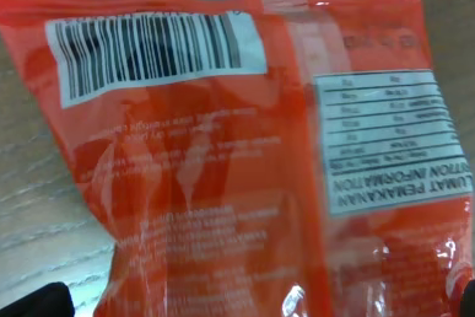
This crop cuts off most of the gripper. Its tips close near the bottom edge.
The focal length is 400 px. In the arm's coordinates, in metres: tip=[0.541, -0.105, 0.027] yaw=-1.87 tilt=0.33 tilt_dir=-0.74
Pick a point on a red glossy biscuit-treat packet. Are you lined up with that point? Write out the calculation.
Red glossy biscuit-treat packet: pixel (243, 107)
Going straight down, the gripper lands at: (259, 313)
Offset right in the picture ≈ -0.004 m
Offset up in the picture ≈ 0.048 m
Picture right, in the arm's axes = (cos(yaw), sin(yaw)) = (cos(-1.87), sin(-1.87)) = (-0.295, -0.956)
Picture up, in the arm's axes = (-sin(yaw), cos(yaw)) = (0.956, -0.295)
Move = offset right × picture right + offset up × picture up = -0.004 × (-0.295, -0.956) + 0.048 × (0.956, -0.295) = (0.047, -0.010) m
Goal = tip + move = (0.541, -0.105) + (0.047, -0.010) = (0.588, -0.115) m
Length of the move = √(0.047² + (-0.010)²) = 0.048 m
Lined up (within 0.02 m)? 0.048 ≥ 0.02, so no
